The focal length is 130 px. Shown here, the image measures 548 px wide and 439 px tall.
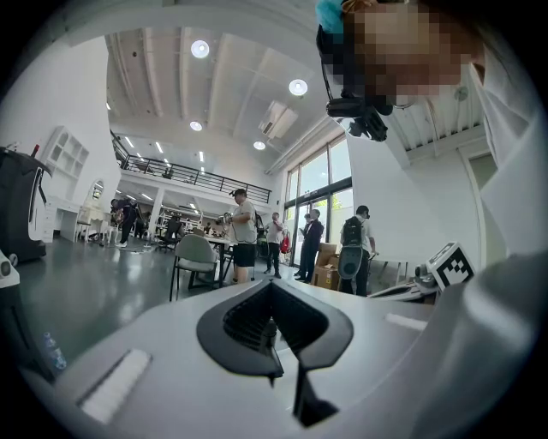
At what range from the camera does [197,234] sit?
1713 millimetres

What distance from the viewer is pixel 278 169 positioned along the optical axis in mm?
6775

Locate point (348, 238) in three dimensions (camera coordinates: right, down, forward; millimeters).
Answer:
(1145, 319, 1705)

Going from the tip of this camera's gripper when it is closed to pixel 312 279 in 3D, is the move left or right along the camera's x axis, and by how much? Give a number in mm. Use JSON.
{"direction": "right", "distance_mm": 858}

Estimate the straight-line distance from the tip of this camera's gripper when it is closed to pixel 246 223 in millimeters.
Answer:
1757

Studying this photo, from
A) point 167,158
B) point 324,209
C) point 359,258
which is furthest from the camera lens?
point 167,158

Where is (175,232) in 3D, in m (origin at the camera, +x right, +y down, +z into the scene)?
(-2.932, 0.490, 3.466)

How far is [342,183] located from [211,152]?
6.223 metres

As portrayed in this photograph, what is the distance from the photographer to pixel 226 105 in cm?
451.6

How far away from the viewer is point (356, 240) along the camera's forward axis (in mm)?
1589

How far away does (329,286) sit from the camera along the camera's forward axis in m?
2.014

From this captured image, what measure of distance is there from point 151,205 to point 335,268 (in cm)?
847.6

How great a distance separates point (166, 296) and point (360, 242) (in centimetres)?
255.4

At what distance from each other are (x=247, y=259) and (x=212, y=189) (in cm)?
482.8

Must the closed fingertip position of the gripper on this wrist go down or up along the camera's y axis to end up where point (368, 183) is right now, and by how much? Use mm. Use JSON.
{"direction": "up", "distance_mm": 814}

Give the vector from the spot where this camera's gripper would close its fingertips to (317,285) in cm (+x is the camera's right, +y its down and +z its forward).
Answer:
(90.4, 128.0, 216.3)

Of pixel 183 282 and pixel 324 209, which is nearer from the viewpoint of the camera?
pixel 183 282

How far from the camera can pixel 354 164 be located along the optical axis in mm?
2809

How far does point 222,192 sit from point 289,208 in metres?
3.246

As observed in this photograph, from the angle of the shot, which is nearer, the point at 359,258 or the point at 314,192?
the point at 359,258

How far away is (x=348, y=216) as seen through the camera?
3188mm

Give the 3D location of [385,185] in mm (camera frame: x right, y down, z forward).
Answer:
(2329, -636, 2063)

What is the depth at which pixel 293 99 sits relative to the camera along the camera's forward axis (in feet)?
12.183

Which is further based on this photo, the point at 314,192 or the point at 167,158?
the point at 167,158

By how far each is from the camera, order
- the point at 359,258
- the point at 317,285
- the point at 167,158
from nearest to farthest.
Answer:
the point at 359,258 → the point at 317,285 → the point at 167,158

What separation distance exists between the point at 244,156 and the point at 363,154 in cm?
588.7

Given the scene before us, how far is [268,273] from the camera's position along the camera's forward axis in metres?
3.363
